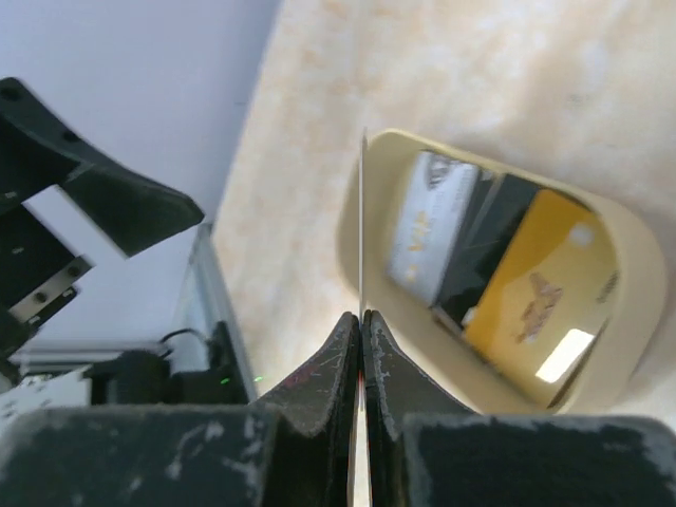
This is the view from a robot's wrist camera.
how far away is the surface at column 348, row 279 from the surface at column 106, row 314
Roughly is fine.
0.66 metres

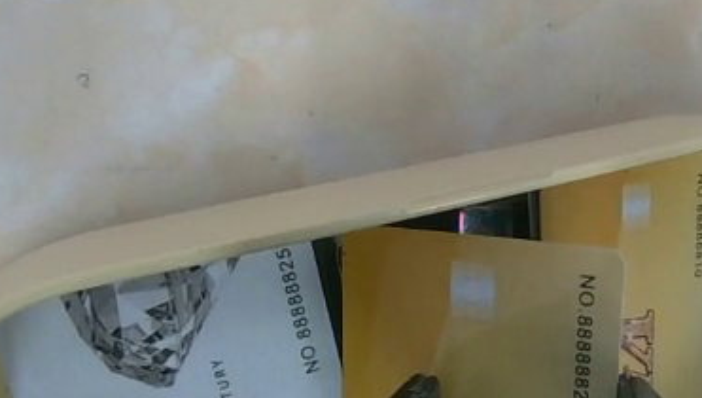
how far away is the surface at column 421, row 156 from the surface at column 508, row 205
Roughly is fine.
0.02 metres

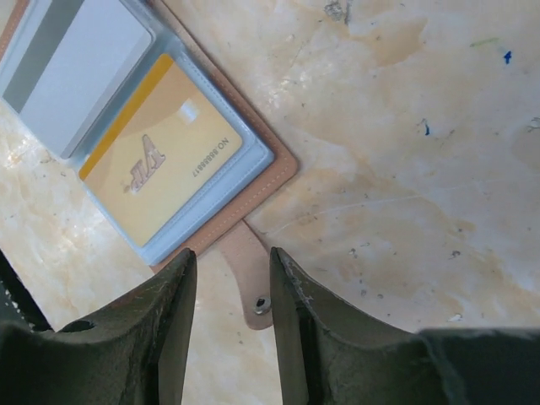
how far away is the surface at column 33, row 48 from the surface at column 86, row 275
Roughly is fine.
0.14 metres

